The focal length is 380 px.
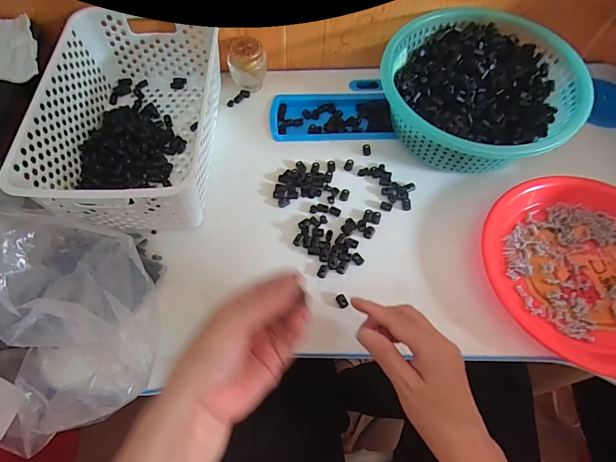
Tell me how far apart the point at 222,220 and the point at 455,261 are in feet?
0.939

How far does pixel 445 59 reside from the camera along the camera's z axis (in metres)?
0.551

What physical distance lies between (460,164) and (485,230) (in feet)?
0.294

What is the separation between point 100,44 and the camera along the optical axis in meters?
0.558

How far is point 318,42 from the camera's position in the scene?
59.6 centimetres

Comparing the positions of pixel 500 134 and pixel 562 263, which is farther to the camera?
pixel 500 134

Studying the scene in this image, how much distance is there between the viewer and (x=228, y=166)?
1.731 feet

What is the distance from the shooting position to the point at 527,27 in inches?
21.45

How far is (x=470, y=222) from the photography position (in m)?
0.467

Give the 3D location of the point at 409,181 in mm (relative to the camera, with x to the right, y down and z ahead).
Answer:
(133, -66, 515)

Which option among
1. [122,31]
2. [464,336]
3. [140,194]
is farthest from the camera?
[122,31]

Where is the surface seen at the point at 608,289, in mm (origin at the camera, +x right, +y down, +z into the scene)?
(332, 65, 448)

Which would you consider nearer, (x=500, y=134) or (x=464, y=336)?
(x=464, y=336)

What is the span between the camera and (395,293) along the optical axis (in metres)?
0.444

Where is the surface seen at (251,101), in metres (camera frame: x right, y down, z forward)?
(-0.091, -0.205, 0.593)

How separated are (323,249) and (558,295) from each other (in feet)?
0.858

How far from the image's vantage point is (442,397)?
0.975ft

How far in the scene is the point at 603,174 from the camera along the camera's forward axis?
0.570 m

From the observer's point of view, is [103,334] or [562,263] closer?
[103,334]

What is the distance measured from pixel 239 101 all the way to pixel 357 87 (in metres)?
0.190

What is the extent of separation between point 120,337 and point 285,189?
27.2 cm

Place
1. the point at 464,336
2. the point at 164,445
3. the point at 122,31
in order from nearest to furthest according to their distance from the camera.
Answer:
the point at 164,445 → the point at 464,336 → the point at 122,31

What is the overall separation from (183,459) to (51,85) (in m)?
0.478
